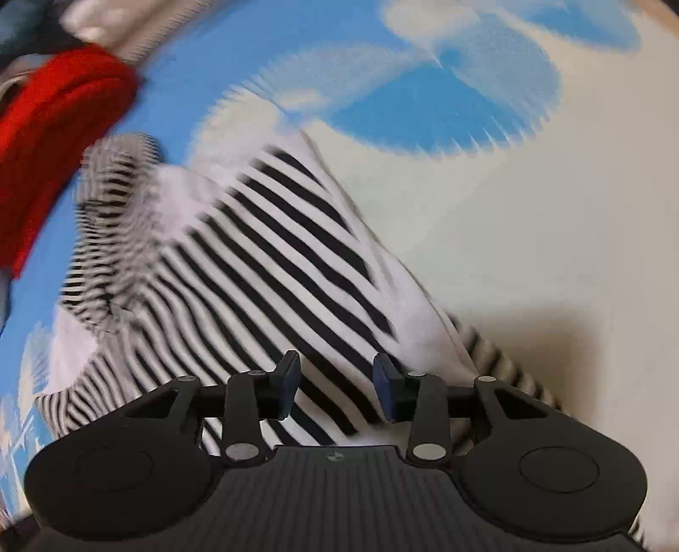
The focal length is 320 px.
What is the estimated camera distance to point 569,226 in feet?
0.532

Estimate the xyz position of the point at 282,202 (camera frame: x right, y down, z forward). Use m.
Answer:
(-0.041, -0.060, 0.222)

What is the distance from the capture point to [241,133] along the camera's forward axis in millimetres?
291

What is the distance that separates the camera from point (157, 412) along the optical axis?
0.236 ft

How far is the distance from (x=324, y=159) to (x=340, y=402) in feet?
0.587

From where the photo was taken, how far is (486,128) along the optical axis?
20.3 cm

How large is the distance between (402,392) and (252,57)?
45.9 centimetres

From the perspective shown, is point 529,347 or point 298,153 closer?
point 529,347

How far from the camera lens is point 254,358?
192 mm

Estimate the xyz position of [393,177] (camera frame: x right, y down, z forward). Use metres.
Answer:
(0.039, -0.077, 0.214)

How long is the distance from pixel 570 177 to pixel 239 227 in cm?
24.6

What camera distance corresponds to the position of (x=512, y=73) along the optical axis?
0.211 metres

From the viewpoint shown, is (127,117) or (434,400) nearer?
(434,400)

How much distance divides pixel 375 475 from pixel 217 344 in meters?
0.178

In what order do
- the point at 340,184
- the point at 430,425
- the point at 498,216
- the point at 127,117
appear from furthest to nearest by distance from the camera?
the point at 127,117 > the point at 340,184 > the point at 498,216 > the point at 430,425

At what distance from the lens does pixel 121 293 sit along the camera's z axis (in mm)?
261

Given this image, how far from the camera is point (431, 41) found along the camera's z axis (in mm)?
254

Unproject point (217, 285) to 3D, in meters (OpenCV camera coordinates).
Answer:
(-0.088, -0.001, 0.219)

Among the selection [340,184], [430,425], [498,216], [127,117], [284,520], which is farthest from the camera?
[127,117]

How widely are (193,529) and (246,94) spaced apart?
0.398 m

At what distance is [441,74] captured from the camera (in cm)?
23.4

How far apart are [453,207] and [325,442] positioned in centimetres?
16.3

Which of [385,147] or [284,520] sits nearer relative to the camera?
[284,520]
